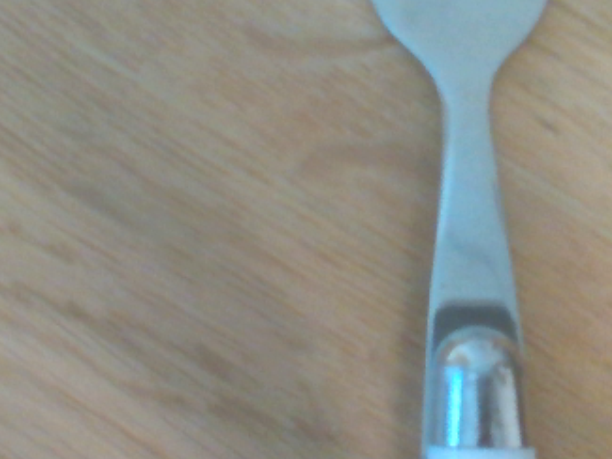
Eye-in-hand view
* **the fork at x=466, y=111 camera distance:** 15.4 cm
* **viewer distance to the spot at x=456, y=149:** 15.3 cm
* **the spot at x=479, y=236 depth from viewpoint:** 15.0 cm
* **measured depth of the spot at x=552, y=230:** 15.5 cm
